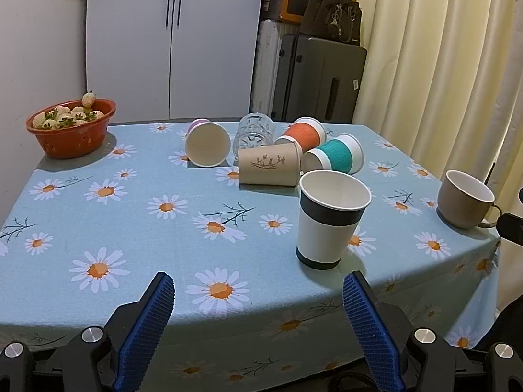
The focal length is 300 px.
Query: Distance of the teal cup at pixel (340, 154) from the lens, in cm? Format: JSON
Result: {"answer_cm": 46.6}
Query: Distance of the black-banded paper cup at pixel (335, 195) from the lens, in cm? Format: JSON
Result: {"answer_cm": 30.6}
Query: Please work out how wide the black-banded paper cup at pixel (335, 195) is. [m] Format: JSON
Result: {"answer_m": 0.060}
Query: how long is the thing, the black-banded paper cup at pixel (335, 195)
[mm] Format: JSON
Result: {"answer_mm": 108}
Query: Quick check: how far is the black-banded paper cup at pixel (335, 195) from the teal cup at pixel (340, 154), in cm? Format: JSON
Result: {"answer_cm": 18.1}
